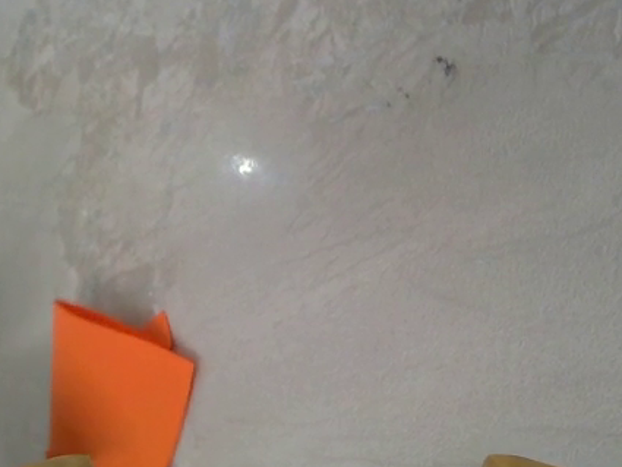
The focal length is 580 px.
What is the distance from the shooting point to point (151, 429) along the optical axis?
28.4cm

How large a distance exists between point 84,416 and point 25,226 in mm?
149

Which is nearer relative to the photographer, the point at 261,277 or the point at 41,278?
the point at 261,277

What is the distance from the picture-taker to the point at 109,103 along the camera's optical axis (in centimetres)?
33.9

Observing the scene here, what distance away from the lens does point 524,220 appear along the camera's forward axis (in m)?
0.192

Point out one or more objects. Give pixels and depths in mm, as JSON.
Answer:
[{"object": "sheet", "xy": [119, 403], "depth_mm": 294}]

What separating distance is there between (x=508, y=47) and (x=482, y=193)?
50 mm

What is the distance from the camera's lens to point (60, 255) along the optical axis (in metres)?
0.356

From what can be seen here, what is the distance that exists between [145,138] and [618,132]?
0.229m

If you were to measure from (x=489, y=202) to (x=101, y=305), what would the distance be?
0.227m

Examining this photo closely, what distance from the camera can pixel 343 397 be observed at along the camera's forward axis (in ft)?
0.736

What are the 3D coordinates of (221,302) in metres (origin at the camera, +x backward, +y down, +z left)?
(-0.269, 0.033, 0.042)

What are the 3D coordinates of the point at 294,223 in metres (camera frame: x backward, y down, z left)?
(-0.248, -0.004, 0.007)

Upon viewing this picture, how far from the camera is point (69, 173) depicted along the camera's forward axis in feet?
1.175

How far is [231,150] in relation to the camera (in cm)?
27.5

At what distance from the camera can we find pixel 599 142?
182 mm

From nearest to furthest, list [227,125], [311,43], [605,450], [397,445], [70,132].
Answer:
[605,450]
[397,445]
[311,43]
[227,125]
[70,132]

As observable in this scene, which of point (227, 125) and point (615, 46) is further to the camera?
point (227, 125)
